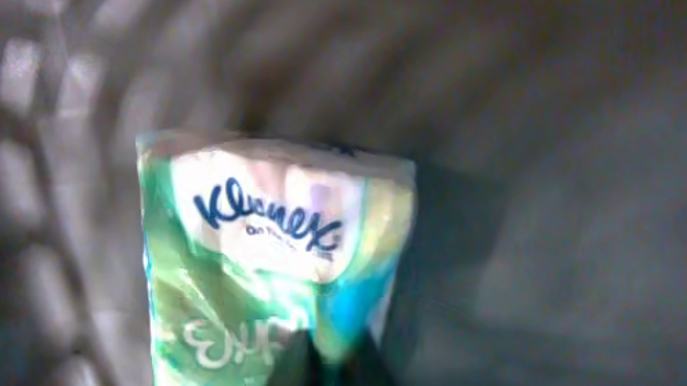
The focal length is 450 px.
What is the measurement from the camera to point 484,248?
103mm

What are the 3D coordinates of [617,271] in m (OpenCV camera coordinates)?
(0.060, 0.017, 0.099)

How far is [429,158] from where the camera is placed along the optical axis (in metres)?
0.100

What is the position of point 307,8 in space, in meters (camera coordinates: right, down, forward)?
(-0.008, -0.039, 0.096)

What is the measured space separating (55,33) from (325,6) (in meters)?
0.067

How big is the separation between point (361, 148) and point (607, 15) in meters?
0.055

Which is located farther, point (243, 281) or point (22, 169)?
point (22, 169)

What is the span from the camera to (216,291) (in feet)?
0.307

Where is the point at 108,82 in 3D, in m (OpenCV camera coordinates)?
(-0.057, -0.027, 0.108)

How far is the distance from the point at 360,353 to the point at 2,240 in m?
0.104

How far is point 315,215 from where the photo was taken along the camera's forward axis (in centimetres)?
8.5

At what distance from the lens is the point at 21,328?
123 millimetres

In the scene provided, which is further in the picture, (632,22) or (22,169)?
(22,169)

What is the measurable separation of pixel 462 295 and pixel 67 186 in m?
0.105

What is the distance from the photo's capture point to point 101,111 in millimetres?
110

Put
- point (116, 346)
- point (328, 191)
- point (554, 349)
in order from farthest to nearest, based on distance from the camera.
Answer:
point (116, 346), point (554, 349), point (328, 191)

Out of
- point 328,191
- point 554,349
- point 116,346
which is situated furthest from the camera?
point 116,346

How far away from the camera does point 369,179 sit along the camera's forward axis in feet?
0.279

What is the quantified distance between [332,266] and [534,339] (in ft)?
0.179

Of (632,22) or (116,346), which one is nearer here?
(632,22)

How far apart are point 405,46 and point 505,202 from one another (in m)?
0.040

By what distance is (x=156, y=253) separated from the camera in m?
0.094

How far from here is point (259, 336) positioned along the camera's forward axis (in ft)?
0.307
